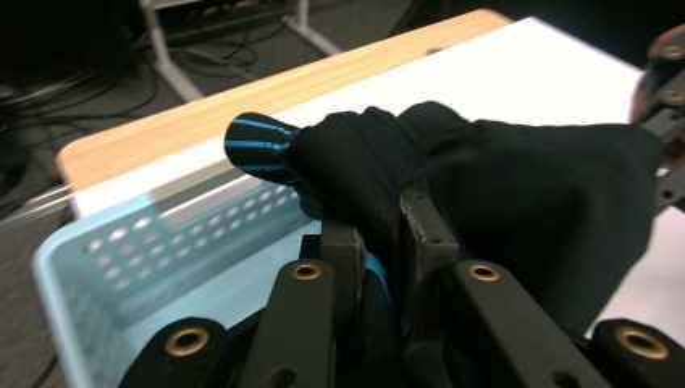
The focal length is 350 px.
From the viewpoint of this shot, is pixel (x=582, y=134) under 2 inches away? no
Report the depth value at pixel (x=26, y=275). about 38.1 inches
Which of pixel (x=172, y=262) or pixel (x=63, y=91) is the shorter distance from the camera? pixel (x=172, y=262)
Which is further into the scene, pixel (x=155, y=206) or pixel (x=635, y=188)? pixel (x=155, y=206)
